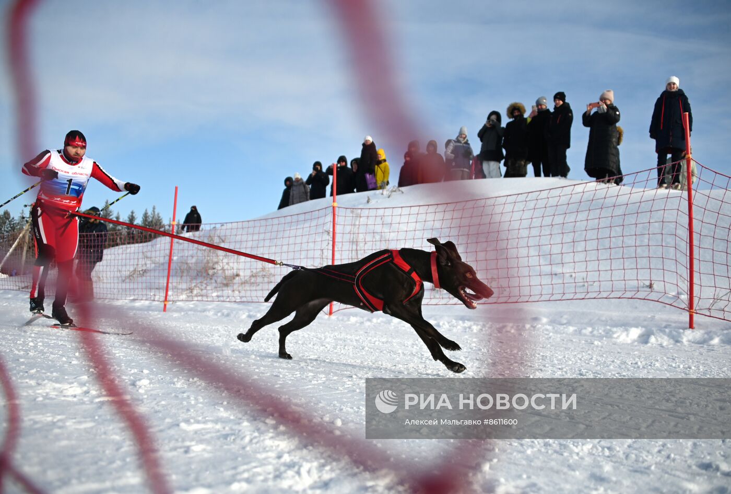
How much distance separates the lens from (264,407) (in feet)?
7.10

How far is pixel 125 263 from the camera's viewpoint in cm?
1348

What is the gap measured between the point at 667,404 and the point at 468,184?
26.5 feet

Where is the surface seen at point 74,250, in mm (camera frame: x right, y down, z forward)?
(-2819, 35, 4809)

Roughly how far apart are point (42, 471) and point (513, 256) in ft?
26.1

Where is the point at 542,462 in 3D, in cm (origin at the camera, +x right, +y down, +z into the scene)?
(62, 75, 172)

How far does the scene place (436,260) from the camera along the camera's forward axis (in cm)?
344

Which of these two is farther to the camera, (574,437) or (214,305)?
(214,305)

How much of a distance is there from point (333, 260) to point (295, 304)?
3.37 m

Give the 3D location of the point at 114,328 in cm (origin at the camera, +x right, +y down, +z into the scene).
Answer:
(-257, 83, 508)

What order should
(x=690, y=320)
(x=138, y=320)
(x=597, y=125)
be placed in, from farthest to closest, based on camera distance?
(x=597, y=125)
(x=138, y=320)
(x=690, y=320)

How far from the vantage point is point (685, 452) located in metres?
1.86

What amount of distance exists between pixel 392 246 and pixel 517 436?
26.6 feet

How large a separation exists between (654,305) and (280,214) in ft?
31.6

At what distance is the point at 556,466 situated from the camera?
1703 millimetres

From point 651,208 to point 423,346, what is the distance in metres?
6.12

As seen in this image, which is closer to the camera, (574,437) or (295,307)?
(574,437)

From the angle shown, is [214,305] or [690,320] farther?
[214,305]

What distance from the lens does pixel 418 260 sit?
3.50m

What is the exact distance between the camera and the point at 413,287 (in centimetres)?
338

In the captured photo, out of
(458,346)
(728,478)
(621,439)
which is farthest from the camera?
(458,346)

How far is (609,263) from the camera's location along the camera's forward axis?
8031 millimetres

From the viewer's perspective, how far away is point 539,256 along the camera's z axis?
26.0ft
